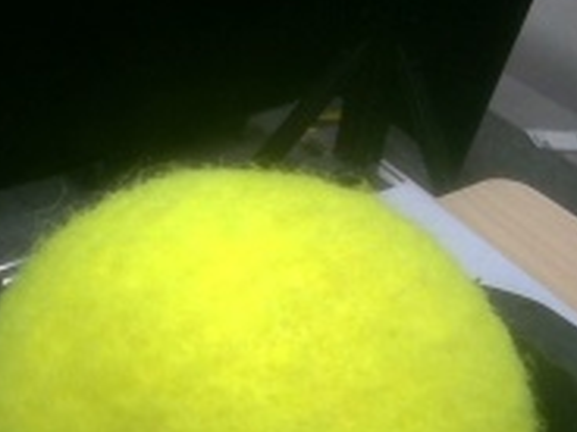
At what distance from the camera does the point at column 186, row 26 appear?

Estimated at 1182 mm.

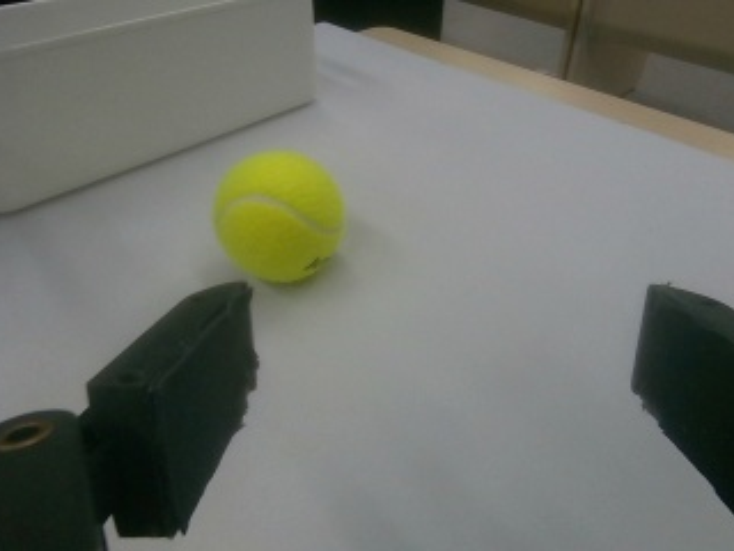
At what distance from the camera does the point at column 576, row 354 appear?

Estimated at 230 mm.

